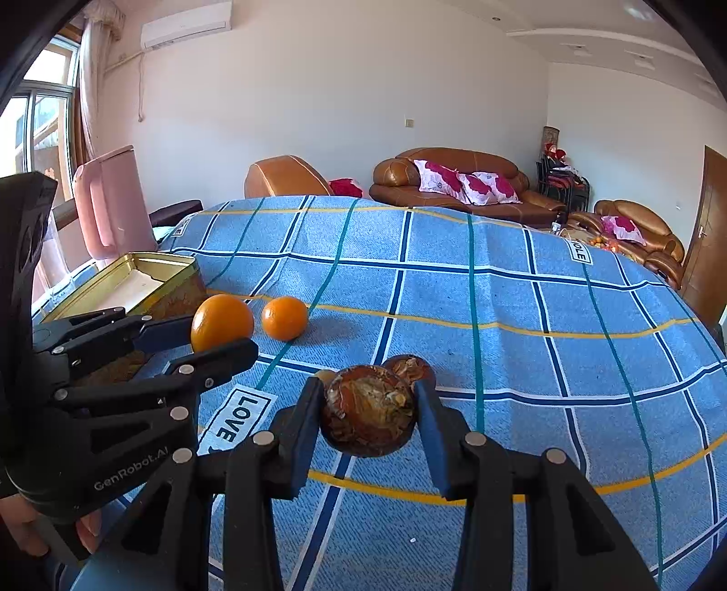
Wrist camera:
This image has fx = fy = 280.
1. how far away is pixel (467, 393) from pixel (157, 335)
Answer in millimeters. Just the number.
203
2. Order pixel (146, 199) and pixel (157, 335) by distance to the camera: which is closest?
pixel (157, 335)
3. Tell me the distance from the viewpoint to pixel (333, 156). Answer in millimeters. Just the number.
2283
4. closer one? pixel (467, 393) / pixel (220, 310)
pixel (220, 310)
5. Find the distance between pixel (353, 186) and the camera. Answer in millimeters. Just the number.
1915
6. How far off is pixel (146, 199) from pixel (220, 310) (millimeters)? Just the number.
2657
7. Depth of pixel (407, 432) from the viewer (millimeters)? Just the number.
100
8. Distance between pixel (333, 156) and pixel (353, 186) please
Answer in millimeters. Just the number.
663
